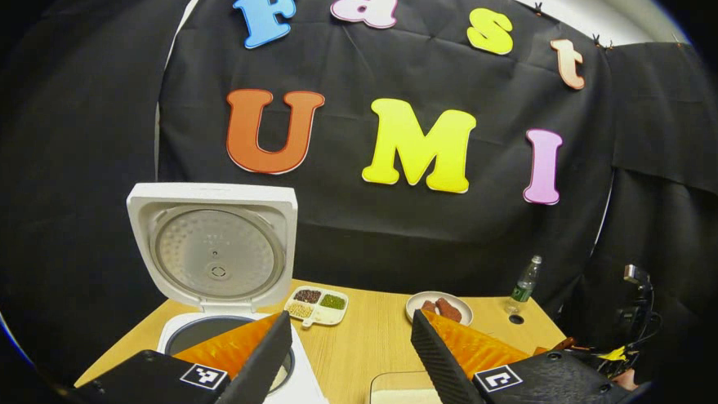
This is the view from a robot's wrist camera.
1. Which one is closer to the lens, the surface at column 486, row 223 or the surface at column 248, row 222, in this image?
the surface at column 248, row 222
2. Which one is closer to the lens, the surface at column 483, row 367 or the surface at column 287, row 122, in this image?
the surface at column 483, row 367
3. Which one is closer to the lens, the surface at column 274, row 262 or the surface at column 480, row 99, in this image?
the surface at column 274, row 262
